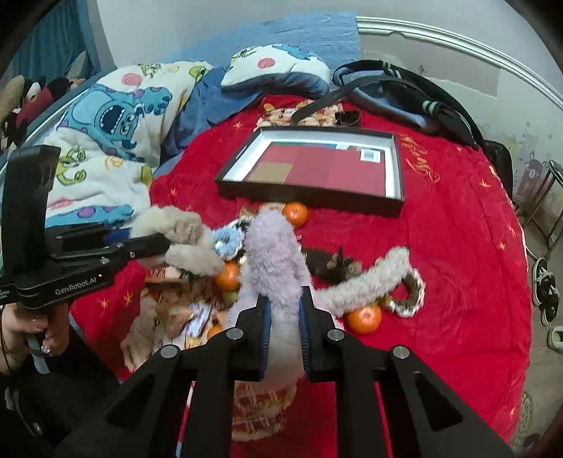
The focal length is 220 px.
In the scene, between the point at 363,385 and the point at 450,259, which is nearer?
the point at 363,385

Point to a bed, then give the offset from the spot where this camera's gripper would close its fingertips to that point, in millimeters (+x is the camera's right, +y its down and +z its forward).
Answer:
[457, 247], offset (239, -14, 83)

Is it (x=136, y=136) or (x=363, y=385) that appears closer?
(x=363, y=385)

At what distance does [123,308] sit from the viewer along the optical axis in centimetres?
26.7

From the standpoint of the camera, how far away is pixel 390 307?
0.189 m

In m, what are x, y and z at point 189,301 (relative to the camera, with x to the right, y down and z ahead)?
(-0.114, 0.091, 0.249)

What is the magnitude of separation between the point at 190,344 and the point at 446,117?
0.653 meters

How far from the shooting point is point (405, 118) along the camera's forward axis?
0.401 metres

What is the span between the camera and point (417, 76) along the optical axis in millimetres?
399

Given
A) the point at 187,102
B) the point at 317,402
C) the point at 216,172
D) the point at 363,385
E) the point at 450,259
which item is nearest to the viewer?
the point at 363,385

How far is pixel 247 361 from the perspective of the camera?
66 mm

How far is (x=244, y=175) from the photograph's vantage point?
374mm

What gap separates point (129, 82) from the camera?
41.8cm

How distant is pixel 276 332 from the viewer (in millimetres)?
98

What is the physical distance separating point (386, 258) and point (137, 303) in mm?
345

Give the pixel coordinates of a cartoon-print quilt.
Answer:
(106, 141)

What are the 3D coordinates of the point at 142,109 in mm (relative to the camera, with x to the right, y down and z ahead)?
(-382, -338, 443)

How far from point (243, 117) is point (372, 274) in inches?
22.86

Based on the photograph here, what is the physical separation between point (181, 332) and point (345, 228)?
25.2cm
